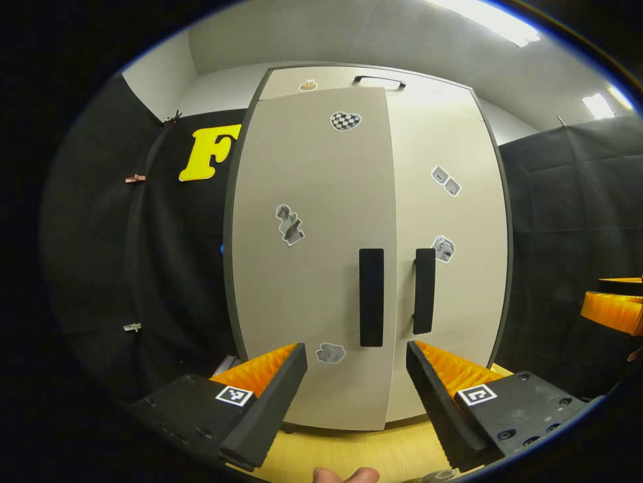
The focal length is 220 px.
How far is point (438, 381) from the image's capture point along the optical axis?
0.075m

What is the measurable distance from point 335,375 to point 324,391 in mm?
53

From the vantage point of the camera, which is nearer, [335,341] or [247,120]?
[335,341]

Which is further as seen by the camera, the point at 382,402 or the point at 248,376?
the point at 382,402

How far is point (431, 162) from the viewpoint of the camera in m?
0.315

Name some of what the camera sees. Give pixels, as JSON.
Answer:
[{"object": "tall beige two-door cabinet", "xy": [370, 248]}]

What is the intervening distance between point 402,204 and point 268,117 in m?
0.308

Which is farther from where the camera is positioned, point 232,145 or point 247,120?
point 232,145

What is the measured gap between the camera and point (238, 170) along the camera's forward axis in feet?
1.112

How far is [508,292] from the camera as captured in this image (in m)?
0.283

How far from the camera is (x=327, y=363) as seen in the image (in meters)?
0.280

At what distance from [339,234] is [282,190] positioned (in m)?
0.117

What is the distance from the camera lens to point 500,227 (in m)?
0.299

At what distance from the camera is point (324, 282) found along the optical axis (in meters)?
0.285

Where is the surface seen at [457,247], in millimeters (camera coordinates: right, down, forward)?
(224, 10, 304)

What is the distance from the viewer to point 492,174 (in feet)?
1.001

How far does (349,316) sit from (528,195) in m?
1.205

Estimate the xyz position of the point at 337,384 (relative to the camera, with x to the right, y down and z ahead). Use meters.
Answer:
(0.015, 0.261, 0.274)
